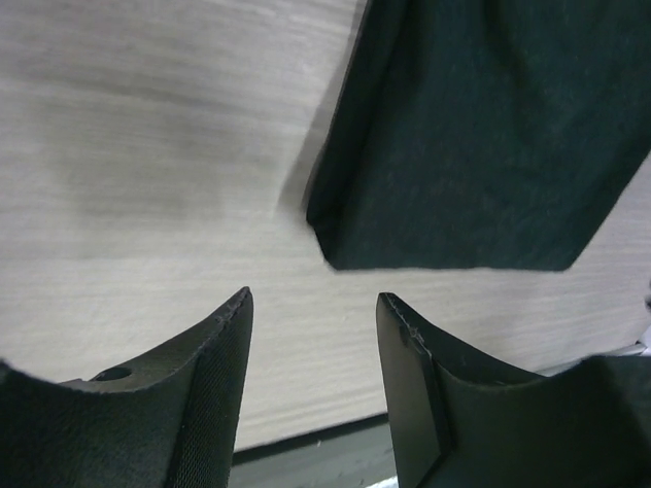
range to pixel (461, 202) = 21.4 centimetres.
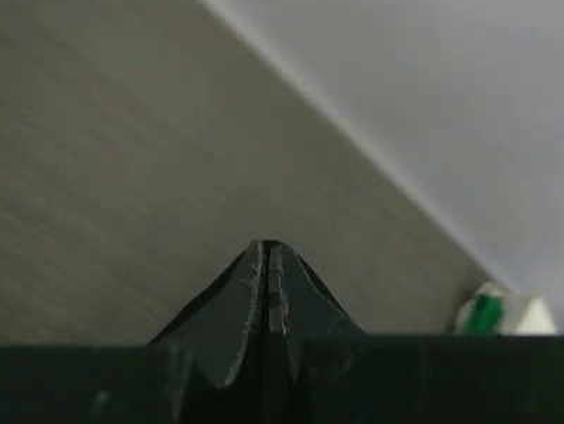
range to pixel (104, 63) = 58.8 centimetres.
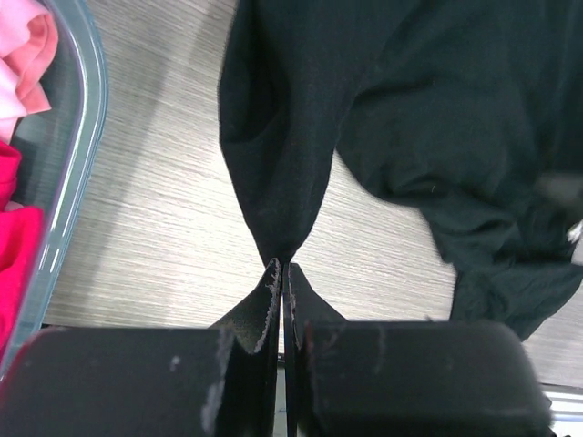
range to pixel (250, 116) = 24.2 centimetres.
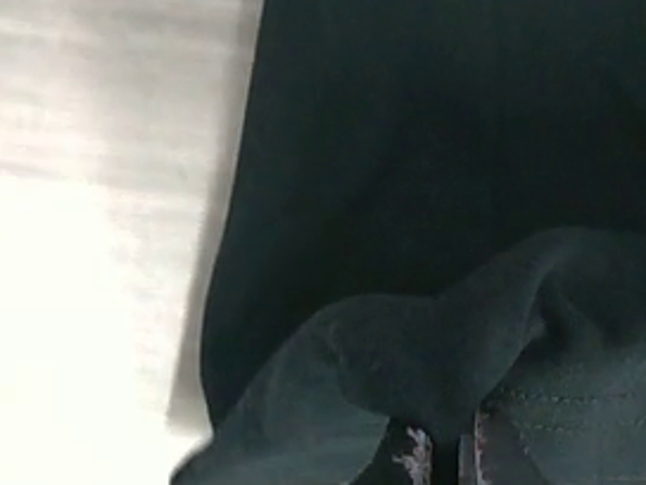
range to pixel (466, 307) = 15.9 centimetres.
